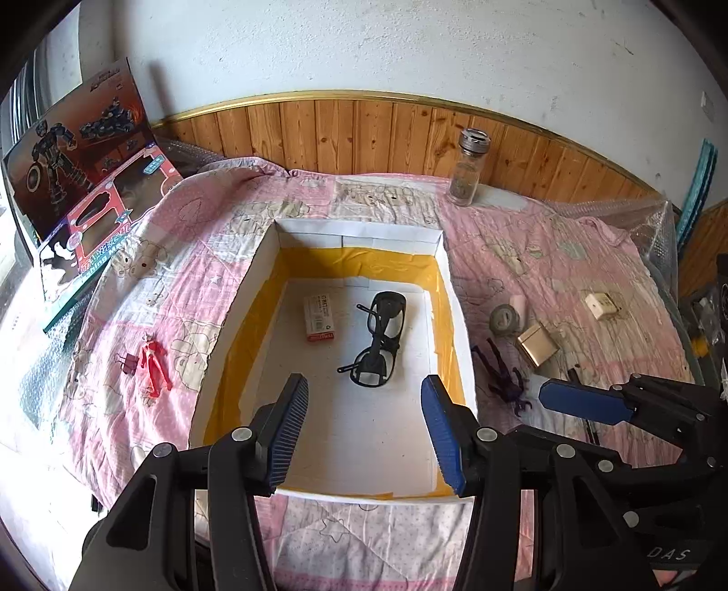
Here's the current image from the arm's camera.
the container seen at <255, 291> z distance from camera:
31.2 centimetres
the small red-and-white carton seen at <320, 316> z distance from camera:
38.2 centimetres
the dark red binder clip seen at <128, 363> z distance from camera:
32.2 centimetres
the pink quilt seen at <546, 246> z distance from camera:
54.1 centimetres
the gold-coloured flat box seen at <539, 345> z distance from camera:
32.8 centimetres
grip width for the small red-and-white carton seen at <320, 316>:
3.8 centimetres
